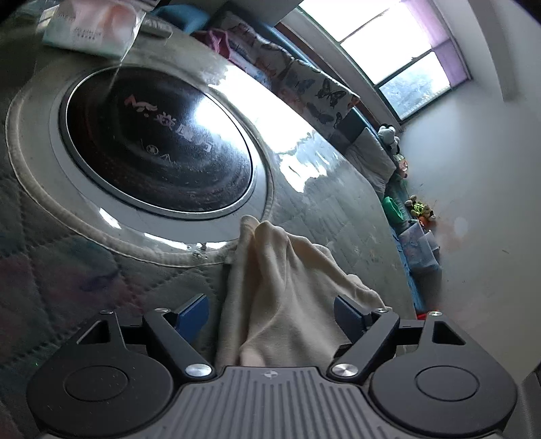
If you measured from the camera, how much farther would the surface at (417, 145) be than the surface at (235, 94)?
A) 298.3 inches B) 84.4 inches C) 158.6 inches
B)
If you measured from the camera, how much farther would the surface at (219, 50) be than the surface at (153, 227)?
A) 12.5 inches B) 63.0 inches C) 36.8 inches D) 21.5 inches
C)
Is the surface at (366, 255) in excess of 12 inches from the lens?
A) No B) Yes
B)
